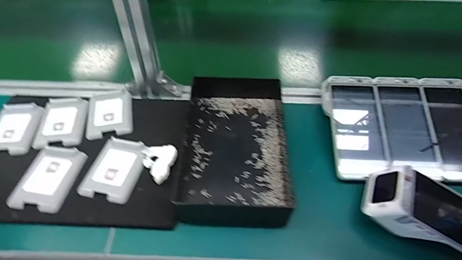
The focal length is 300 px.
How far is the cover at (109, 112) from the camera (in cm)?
54.9
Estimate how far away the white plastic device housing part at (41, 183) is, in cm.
45.7
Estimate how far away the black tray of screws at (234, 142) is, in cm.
50.6
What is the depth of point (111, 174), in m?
0.459
